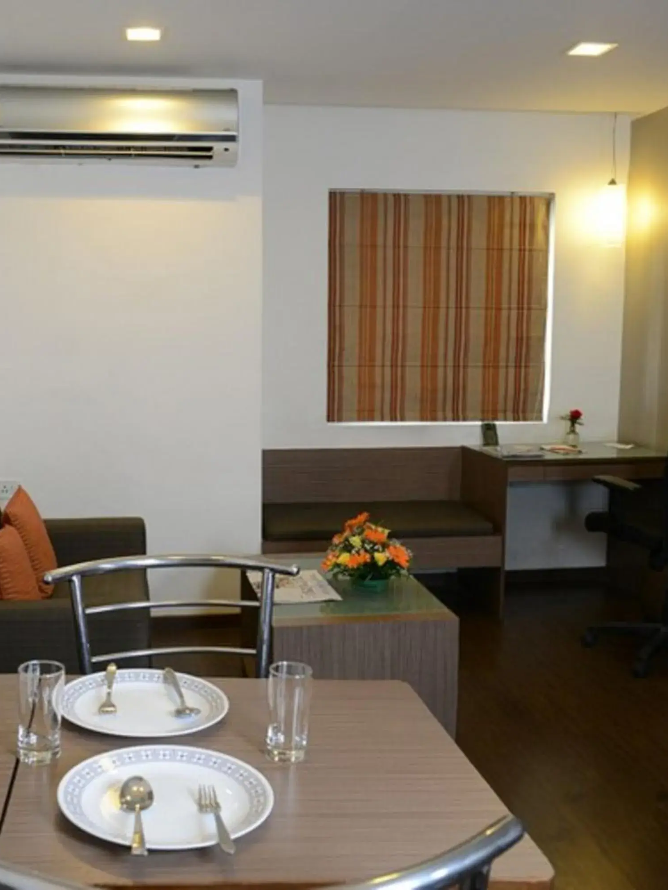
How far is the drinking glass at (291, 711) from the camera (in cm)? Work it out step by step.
Edges: (290, 661), (284, 761)
Actual span parallel to the image plane ≈ 14.7 cm
Span in pixels = sqrt((290 - 284)^2 + (761 - 661)^2) = 100 px
Focal length ≈ 950 px
Depth = focal length * actual span / span in pixels = 950 * 14.7 / 100 = 139.7 cm
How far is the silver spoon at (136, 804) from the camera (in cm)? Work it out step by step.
Edges: (136, 775), (136, 855)
Actual span parallel to the image plane ≈ 10.2 cm
Span in pixels = 855 - 775 = 80 px
Depth = focal length * actual span / span in pixels = 950 * 10.2 / 80 = 121.1 cm
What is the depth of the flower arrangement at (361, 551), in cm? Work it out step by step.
Edges: (323, 558), (411, 558)
Actual span parallel to the image plane ≈ 30.1 cm
Span in pixels = 411 - 323 = 88 px
Depth = focal length * actual span / span in pixels = 950 * 30.1 / 88 = 324.9 cm
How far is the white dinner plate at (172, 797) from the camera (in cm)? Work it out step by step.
Edges: (55, 797), (274, 797)
Actual span parallel to the image plane ≈ 28.3 cm
Span in pixels = 274 - 55 = 219 px
Depth = focal length * actual span / span in pixels = 950 * 28.3 / 219 = 122.8 cm
